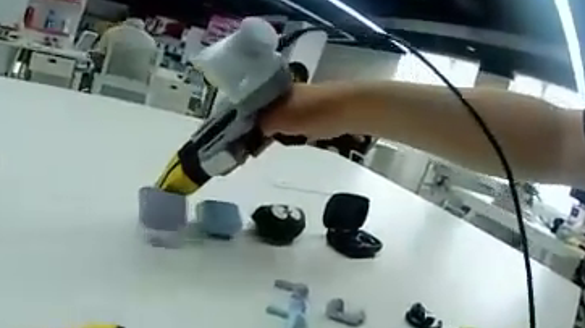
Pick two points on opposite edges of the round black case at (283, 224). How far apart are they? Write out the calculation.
True span ≈ 6.3 cm
Endpoints: (254, 224), (304, 224)
Apparent span = 304 - 254 = 50 px
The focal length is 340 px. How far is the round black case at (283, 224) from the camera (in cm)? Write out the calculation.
Distance from the camera = focal length * true span / apparent span = 340 * 6.3 / 50 = 42.8 cm
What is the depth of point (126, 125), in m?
0.70
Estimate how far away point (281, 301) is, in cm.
29.3
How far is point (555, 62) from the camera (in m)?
3.29
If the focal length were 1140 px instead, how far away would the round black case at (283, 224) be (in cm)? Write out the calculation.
Distance from the camera = focal length * true span / apparent span = 1140 * 6.3 / 50 = 143.6 cm
